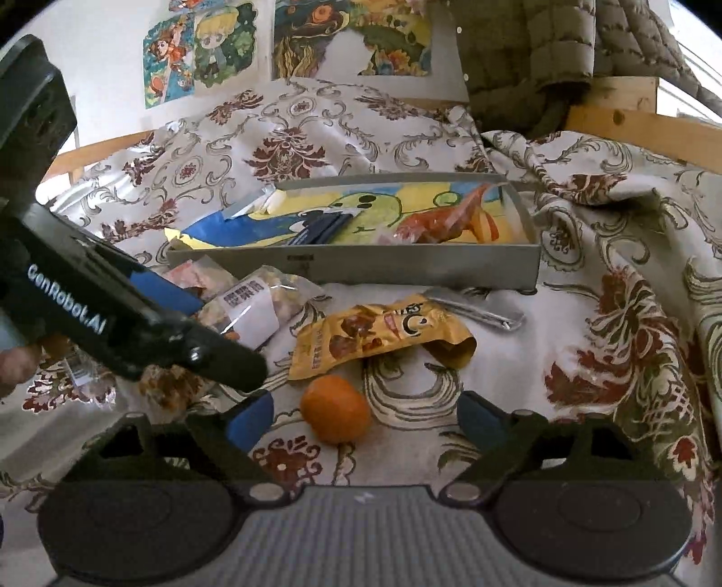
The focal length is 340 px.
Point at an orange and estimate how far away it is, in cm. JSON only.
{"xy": [336, 408], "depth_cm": 14.7}
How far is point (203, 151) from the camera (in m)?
0.555
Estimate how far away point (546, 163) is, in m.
0.386
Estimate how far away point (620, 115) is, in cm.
32.8
